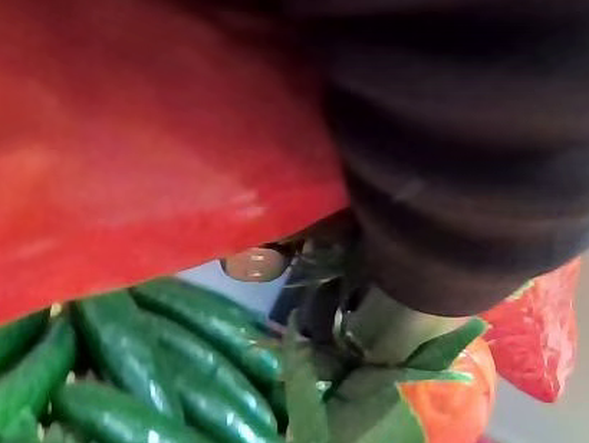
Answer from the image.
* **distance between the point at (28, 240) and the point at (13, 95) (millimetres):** 24
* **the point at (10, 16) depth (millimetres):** 70
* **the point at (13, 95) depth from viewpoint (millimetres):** 72
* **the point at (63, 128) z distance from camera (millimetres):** 75
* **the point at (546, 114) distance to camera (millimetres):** 57
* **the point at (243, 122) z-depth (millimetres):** 72
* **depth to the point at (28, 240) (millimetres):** 76
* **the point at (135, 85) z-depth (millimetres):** 67
